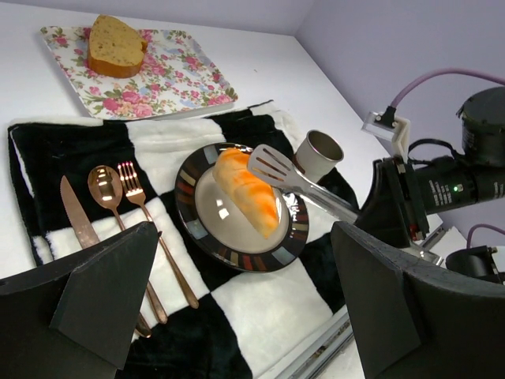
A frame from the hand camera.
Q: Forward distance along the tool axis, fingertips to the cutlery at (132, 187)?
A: 18.6 centimetres
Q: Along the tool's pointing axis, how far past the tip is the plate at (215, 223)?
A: 16.4 centimetres
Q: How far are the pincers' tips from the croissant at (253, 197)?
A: 22.8 centimetres
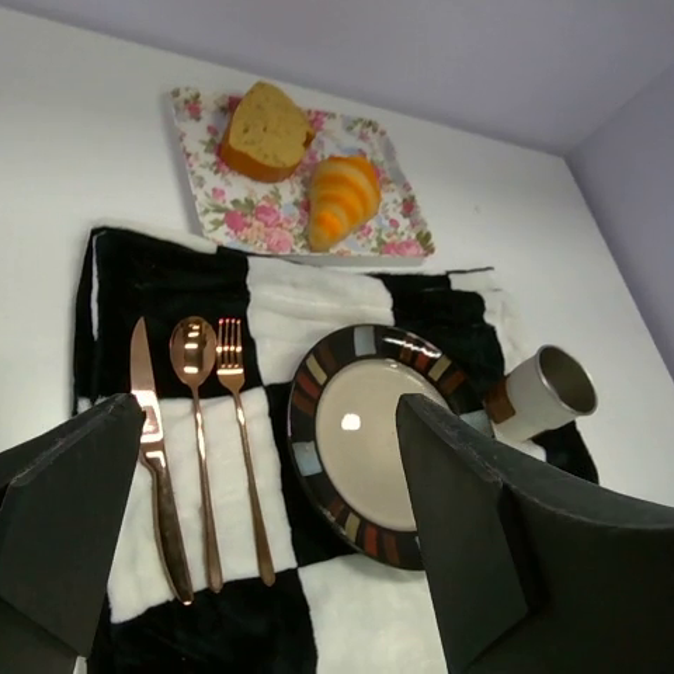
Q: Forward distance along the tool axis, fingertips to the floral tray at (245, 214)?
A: 38.1 centimetres
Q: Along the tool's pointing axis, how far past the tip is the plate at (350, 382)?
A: 21.0 centimetres
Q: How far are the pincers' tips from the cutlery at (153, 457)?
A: 27.6 centimetres
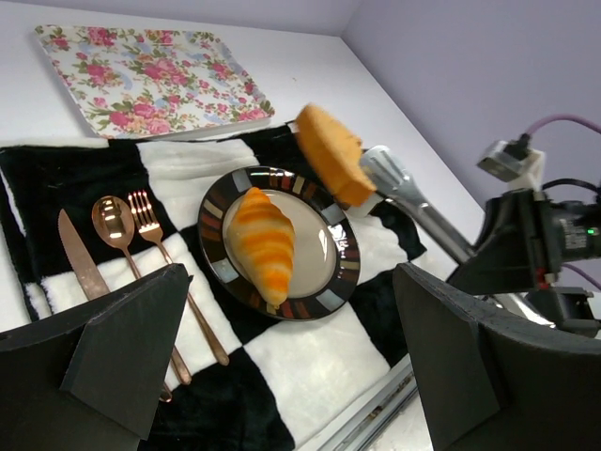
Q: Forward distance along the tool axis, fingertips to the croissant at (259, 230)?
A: 18.1 centimetres
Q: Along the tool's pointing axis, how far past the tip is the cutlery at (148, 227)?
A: 17.7 centimetres
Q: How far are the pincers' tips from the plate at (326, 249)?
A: 35.9 centimetres
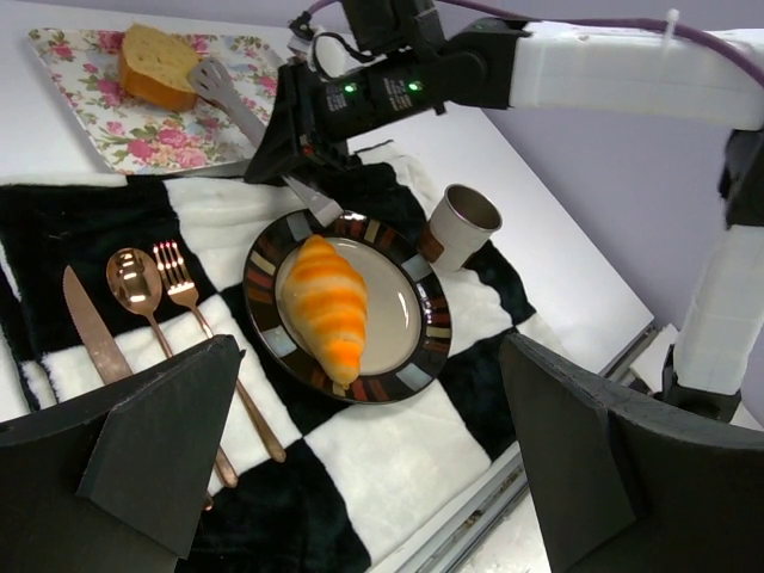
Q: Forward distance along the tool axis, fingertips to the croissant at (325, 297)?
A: 17.5 centimetres
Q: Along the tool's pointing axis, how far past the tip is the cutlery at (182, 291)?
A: 17.3 centimetres
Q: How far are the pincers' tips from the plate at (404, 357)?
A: 32.5 centimetres
